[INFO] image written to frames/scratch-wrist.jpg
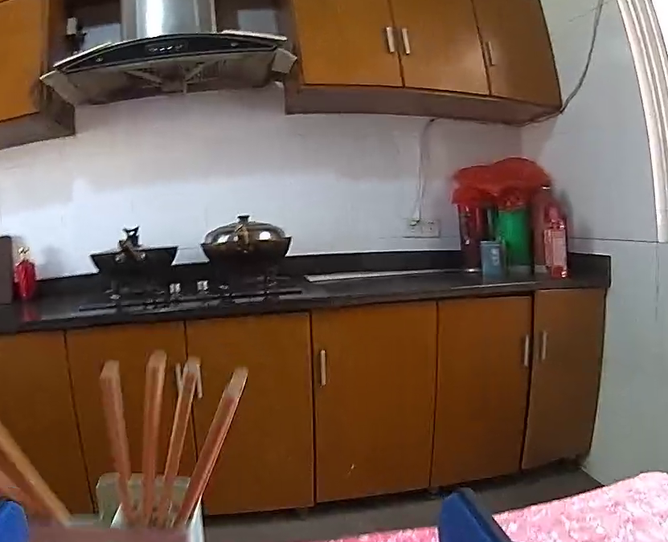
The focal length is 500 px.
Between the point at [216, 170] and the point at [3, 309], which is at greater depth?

The point at [216, 170]

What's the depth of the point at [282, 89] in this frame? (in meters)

1.97 metres

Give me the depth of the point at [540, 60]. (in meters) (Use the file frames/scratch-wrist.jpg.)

1.83 metres

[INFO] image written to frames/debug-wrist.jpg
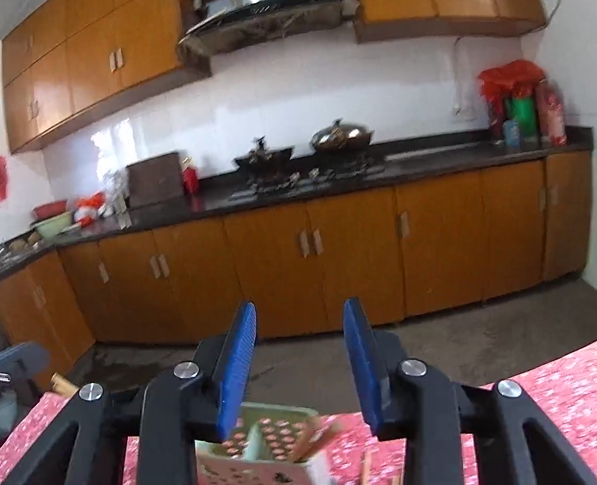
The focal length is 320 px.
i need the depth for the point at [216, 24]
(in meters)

1.21 metres

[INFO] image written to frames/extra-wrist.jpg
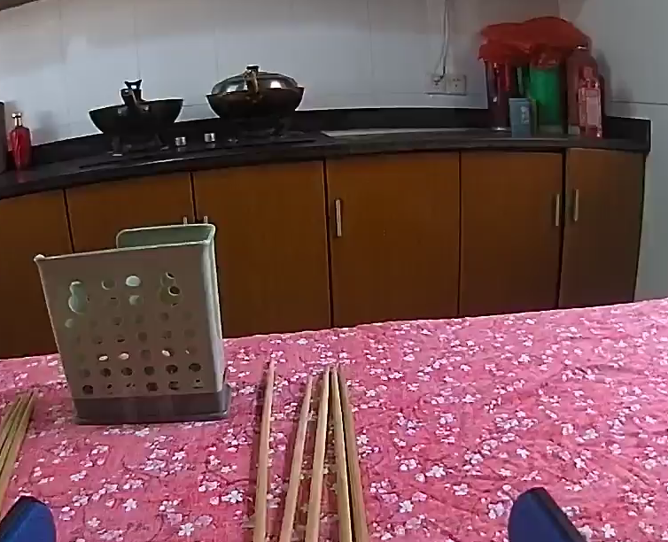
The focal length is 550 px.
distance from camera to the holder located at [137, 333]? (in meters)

0.38 metres

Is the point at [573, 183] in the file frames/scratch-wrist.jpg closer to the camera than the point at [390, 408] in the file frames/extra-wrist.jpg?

No

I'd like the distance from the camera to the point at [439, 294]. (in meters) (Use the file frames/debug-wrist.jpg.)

1.42 metres

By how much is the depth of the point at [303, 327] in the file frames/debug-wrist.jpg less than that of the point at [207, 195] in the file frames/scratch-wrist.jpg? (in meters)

0.38 metres

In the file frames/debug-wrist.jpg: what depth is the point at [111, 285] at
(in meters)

1.57 metres

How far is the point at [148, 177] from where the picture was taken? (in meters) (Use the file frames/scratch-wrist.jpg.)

1.87 metres

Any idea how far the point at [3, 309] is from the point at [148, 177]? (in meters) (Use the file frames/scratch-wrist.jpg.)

0.77 metres

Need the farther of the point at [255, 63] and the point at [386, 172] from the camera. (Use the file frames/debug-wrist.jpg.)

The point at [255, 63]

